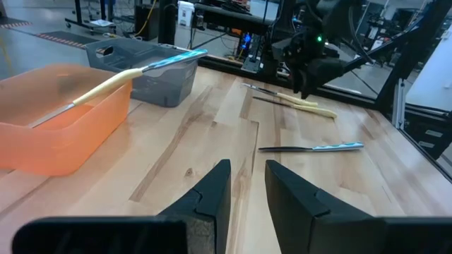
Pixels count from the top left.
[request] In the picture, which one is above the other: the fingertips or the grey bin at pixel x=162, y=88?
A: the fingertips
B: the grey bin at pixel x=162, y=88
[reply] B
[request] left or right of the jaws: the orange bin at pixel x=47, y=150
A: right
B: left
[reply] B
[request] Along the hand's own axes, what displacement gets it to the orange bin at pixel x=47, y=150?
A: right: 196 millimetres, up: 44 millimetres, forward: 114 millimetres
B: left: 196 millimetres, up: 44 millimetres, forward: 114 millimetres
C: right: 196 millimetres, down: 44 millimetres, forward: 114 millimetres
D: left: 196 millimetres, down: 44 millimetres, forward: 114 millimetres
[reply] D
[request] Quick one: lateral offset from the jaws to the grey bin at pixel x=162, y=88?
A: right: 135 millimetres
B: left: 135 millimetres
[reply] B
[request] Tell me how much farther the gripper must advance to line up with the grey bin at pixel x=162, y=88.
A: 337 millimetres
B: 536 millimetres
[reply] A
